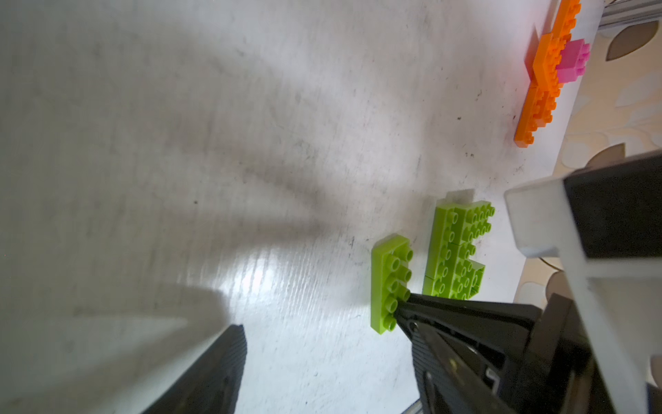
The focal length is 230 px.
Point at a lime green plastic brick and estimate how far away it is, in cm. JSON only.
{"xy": [391, 253], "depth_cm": 15.8}
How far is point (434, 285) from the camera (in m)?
0.213
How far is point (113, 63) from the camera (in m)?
0.063
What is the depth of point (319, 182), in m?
0.116
